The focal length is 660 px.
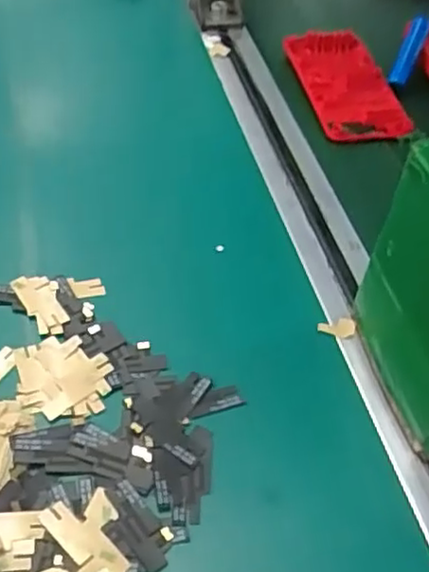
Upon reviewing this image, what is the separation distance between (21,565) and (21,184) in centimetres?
103.1

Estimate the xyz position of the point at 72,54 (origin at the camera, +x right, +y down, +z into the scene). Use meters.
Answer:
(-0.196, -0.317, 0.926)

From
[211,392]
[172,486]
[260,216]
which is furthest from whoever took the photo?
[260,216]

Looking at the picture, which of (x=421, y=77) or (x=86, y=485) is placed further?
(x=421, y=77)

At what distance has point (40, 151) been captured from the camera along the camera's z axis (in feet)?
3.754

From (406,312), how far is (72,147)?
920 mm

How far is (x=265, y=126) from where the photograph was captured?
44.9 centimetres

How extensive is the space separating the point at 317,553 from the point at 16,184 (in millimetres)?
830

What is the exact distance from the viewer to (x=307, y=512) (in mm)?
753

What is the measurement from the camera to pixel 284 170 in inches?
16.73

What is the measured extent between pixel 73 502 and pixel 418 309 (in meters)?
0.168

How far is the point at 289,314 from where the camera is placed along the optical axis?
1162 mm

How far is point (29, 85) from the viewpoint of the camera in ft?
3.270

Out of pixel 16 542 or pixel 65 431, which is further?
pixel 65 431

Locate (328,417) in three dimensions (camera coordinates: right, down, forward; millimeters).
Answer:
(142, 165, 834)

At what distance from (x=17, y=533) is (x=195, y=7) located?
443mm

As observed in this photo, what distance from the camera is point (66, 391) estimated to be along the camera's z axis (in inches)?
11.94

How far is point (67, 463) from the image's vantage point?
280 mm

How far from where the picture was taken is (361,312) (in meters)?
0.342

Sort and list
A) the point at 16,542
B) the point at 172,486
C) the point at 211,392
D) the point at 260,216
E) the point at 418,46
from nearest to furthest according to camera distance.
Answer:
the point at 16,542 < the point at 172,486 < the point at 211,392 < the point at 418,46 < the point at 260,216

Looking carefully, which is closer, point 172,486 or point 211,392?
point 172,486

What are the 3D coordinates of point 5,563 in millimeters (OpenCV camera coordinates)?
(-81, 108, 247)

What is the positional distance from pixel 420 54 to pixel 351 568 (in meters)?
0.493
